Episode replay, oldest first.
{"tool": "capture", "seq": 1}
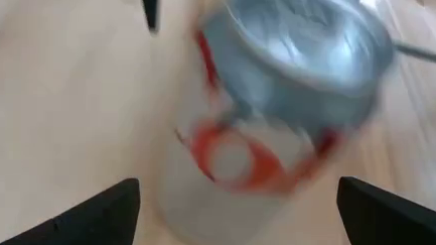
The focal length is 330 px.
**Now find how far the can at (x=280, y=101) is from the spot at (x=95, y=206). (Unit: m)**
0.058

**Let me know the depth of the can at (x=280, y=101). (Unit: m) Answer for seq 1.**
0.097

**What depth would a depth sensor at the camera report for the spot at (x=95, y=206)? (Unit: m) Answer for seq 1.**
0.080

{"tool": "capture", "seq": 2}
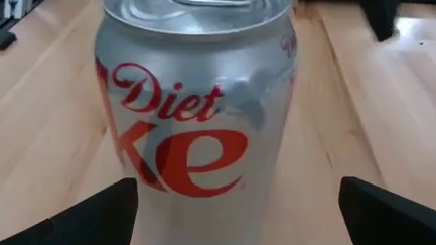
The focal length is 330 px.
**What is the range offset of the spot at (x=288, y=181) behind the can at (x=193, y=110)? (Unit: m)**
0.111

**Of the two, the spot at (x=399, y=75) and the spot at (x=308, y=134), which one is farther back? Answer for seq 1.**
spot at (x=399, y=75)

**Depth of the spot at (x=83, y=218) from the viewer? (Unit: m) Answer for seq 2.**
0.073

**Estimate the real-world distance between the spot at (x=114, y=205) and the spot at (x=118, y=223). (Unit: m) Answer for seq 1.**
0.006

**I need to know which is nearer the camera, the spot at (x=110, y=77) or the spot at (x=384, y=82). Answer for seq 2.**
spot at (x=110, y=77)

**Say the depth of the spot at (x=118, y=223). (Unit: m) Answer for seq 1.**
0.085

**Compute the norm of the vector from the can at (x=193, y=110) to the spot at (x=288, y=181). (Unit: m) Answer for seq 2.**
0.128

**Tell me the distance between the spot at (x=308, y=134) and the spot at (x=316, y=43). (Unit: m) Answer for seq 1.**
0.028

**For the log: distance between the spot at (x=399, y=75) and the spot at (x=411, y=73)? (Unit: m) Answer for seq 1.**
0.018

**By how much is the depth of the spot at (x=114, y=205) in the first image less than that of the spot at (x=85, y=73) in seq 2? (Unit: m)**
0.198

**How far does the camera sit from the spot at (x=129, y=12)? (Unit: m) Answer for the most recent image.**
0.096

